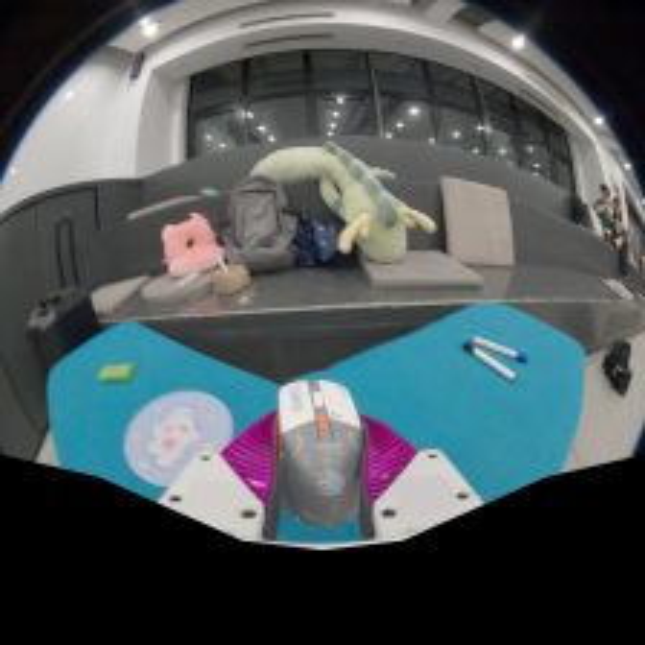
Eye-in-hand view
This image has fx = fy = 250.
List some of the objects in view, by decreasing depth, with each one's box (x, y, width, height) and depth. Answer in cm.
- pink plush pillow: [161, 213, 64, 63]; 111.2 cm
- grey seat cushion: [441, 179, 74, 86]; 108.1 cm
- dark blue bag: [291, 213, 55, 55]; 105.0 cm
- grey backpack: [222, 176, 77, 98]; 101.1 cm
- grey seat cushion: [360, 251, 124, 37]; 91.4 cm
- green dragon plush toy: [251, 141, 187, 121]; 86.6 cm
- green eraser: [98, 363, 37, 20]; 41.3 cm
- whiteboard marker: [464, 343, 51, 37]; 40.5 cm

